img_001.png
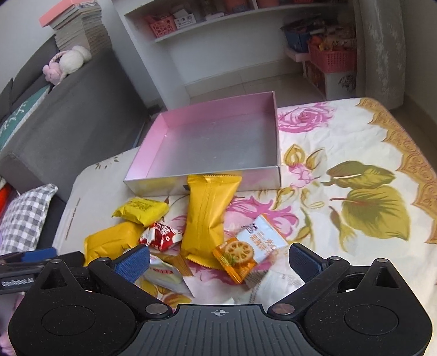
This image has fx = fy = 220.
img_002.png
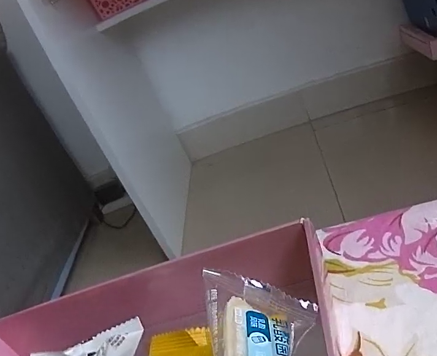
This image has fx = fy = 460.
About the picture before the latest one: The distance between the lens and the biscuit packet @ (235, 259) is 21.5 centimeters.
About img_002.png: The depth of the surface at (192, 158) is 121.5 centimeters.
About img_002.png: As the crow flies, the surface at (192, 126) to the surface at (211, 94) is 9.7 centimeters.
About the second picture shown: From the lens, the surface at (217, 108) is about 116.2 centimeters away.
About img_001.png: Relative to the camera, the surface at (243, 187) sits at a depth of 30.2 centimeters.
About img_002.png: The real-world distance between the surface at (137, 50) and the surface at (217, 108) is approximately 25.0 centimeters.
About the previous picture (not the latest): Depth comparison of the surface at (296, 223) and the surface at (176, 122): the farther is the surface at (176, 122).
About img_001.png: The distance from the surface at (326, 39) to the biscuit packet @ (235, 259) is 89.2 centimeters.
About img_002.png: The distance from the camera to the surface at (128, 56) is 99.9 centimeters.
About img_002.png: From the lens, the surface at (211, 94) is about 114.3 centimeters away.
